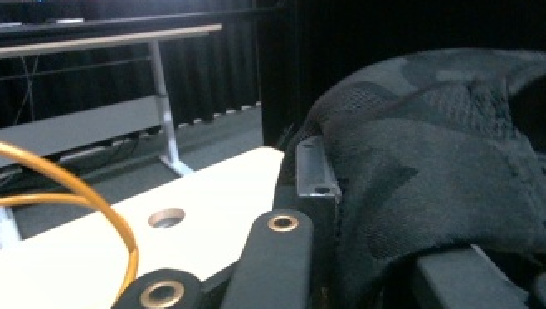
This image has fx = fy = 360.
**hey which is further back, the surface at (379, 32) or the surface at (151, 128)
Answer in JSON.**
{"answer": "surface at (151, 128)"}

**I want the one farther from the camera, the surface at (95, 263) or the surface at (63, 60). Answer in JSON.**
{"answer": "surface at (63, 60)"}

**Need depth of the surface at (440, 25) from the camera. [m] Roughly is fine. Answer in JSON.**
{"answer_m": 1.1}

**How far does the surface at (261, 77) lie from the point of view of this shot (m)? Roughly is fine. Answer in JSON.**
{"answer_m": 1.6}

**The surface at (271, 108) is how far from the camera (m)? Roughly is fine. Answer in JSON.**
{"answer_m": 1.6}

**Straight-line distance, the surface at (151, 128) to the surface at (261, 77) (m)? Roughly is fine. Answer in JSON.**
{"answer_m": 1.0}

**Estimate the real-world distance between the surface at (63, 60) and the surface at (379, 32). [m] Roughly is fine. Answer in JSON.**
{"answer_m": 1.4}

